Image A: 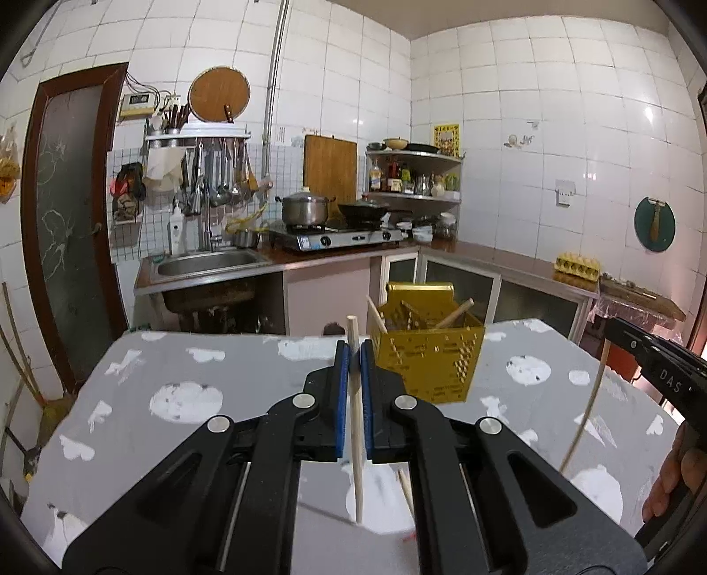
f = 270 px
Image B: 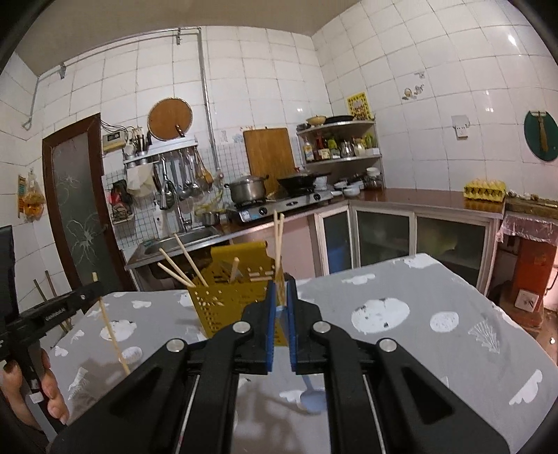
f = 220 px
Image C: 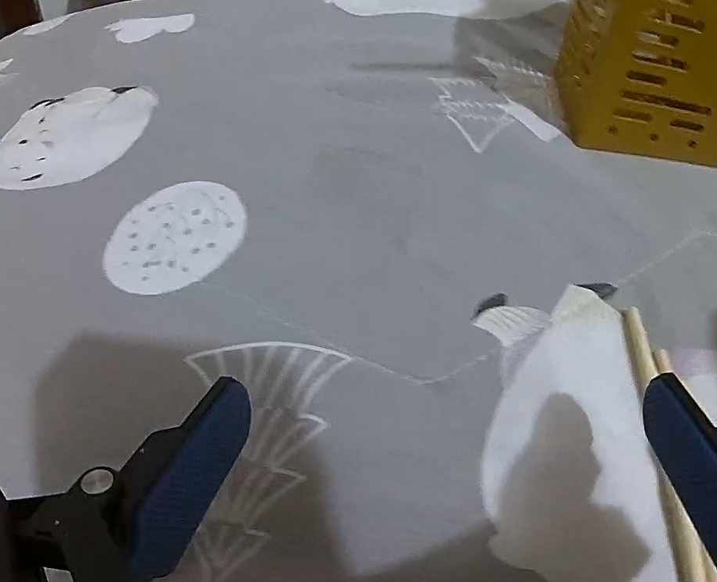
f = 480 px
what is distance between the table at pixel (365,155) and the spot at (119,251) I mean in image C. 11.1 cm
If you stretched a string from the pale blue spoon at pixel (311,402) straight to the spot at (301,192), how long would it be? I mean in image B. 142.8 cm
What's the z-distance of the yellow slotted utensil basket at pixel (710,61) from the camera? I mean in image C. 14.9 cm
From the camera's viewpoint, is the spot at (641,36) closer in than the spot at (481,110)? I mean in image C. yes
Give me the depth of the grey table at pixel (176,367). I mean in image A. 38.3 cm
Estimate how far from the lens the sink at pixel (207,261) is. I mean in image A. 112.3 cm
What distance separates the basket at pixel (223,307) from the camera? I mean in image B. 32.0 cm
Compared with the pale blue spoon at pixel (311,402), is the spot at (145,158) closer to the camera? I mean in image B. no
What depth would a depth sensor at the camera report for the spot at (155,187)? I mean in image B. 134.8 cm
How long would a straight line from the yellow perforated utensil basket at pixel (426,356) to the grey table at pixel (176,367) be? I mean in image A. 40.6 cm
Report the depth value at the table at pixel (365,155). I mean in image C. 20.0 cm
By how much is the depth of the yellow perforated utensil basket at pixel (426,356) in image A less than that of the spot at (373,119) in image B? 131.5 cm
